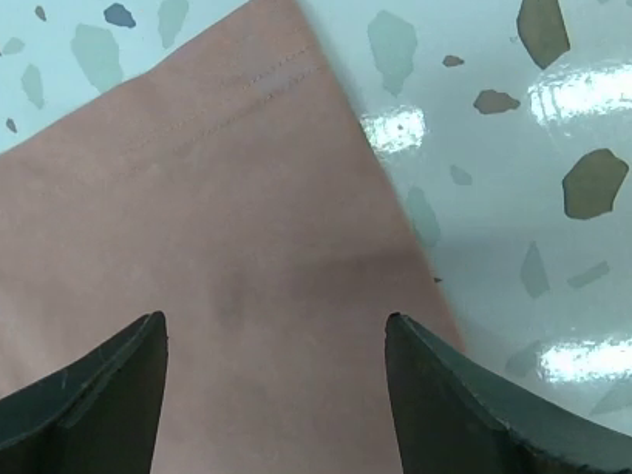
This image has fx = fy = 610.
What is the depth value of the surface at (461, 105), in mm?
Roughly 167 millimetres.

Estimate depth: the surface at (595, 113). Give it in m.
Approximately 0.160 metres.

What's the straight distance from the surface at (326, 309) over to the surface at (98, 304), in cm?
Roughly 8.0 centimetres in a straight line.

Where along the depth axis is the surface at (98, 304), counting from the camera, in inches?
8.0 inches, roughly.

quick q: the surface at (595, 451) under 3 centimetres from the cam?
no

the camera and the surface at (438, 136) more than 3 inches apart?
yes

